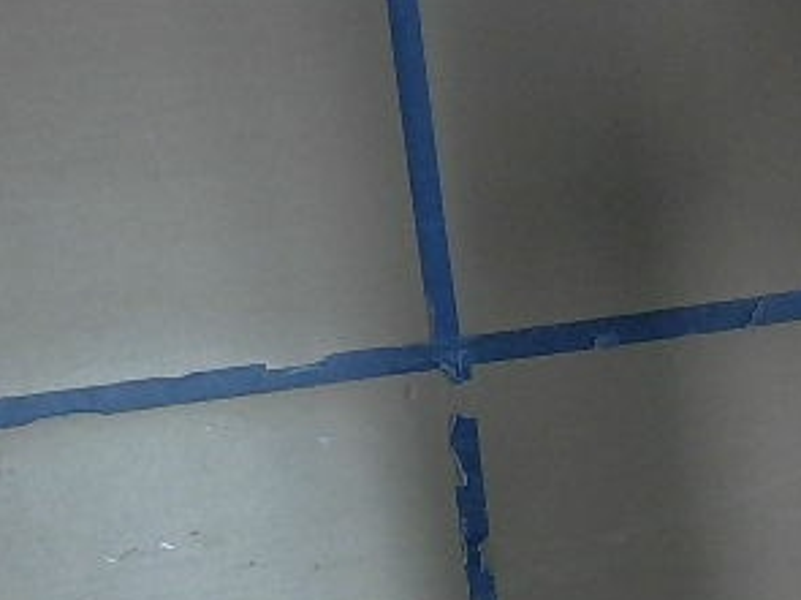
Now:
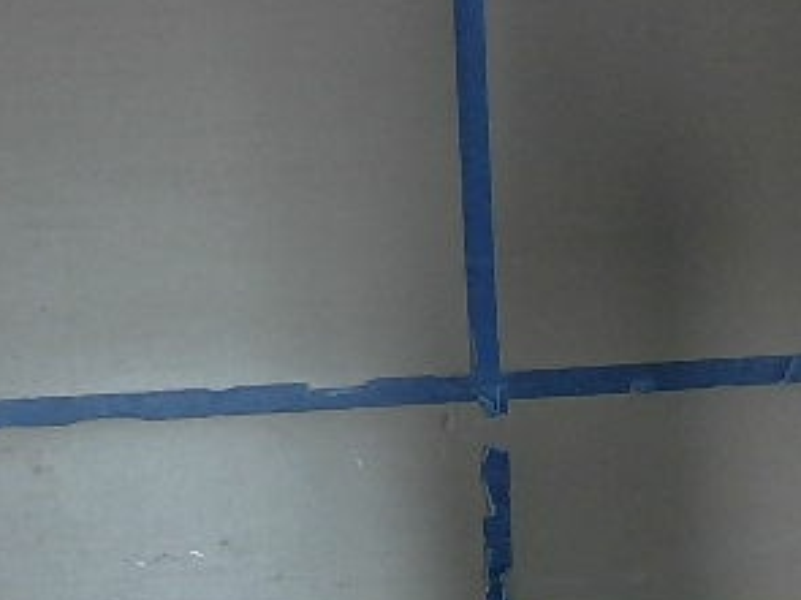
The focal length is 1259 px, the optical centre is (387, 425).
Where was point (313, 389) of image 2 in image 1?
[271, 369]
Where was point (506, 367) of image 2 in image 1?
[466, 332]
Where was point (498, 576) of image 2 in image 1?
[476, 546]
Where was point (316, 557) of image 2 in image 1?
[288, 540]
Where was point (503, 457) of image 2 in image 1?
[471, 424]
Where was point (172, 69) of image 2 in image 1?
[99, 52]
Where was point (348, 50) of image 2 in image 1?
[278, 18]
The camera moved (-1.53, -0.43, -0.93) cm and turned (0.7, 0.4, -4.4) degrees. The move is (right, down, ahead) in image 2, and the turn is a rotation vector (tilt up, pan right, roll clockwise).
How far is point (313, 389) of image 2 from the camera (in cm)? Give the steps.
Same point in image 1: (271, 369)
Lens distortion: small
With the camera's turn undone = (271, 369) rotated by (-0.7, -0.4, 4.4) degrees = (266, 375)
Disparity in x = 266 - 313 = -47 px
Pixels from centre = 266 - 387 = -121 px
Depth = (focal length * move right - pixels from centre * move ahead) / disparity = (1259 * (-1.53) - (-121) * (-0.93)) / (-47) = (-1926.27 - 112.53) / (-47) = -2038.8 / (-47) = 43.4 cm
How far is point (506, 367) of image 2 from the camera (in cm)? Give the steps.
Same point in image 1: (466, 332)
Lens distortion: small
With the camera's turn undone = (466, 332) rotated by (-0.7, -0.4, 4.4) degrees = (463, 353)
Disparity in x = 463 - 506 = -43 px
Pixels from centre = 463 - 387 = 76 px
Depth = (focal length * move right - pixels from centre * move ahead) / disparity = (1259 * (-1.53) - 76 * (-0.93)) / (-43) = (-1926.27 - (-70.68)) / (-43) = -1855.59 / (-43) = 43.2 cm
